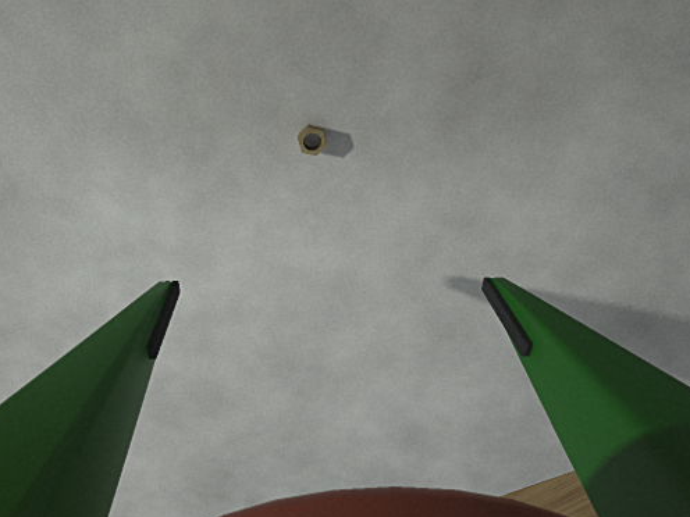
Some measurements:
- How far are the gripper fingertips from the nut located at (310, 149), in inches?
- ~2.1 inches
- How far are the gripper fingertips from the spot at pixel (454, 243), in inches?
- ~3.0 inches
